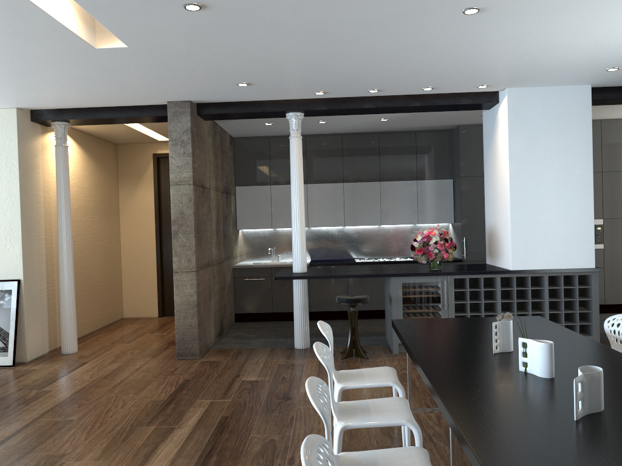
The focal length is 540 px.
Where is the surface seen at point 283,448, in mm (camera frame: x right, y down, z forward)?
(-186, 1480, 3703)

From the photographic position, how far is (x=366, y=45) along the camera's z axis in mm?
4461

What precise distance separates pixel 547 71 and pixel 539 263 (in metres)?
2.10

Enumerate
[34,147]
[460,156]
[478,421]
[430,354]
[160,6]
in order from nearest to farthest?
[478,421] < [430,354] < [160,6] < [34,147] < [460,156]

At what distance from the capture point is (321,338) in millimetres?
7190

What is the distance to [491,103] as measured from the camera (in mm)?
6380

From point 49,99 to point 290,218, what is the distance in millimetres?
4067

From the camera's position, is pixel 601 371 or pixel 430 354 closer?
pixel 601 371

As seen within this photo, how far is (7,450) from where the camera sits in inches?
150

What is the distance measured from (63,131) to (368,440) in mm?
5315

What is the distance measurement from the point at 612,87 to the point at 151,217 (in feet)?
23.1

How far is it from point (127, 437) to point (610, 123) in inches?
314

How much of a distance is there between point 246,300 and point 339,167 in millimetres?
2617

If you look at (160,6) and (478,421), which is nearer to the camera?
(478,421)

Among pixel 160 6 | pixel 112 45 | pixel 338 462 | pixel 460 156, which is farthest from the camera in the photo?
pixel 460 156

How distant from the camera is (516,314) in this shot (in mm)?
6156

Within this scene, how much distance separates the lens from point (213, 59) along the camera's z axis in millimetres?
4709

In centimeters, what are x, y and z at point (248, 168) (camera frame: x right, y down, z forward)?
(-104, -106, 889)

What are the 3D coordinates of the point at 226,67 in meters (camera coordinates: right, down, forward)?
(-0.78, -1.52, 4.94)

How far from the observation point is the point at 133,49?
437 cm

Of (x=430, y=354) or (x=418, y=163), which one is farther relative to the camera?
(x=418, y=163)

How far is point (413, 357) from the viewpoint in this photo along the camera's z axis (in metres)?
3.21

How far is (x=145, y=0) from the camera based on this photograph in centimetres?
344
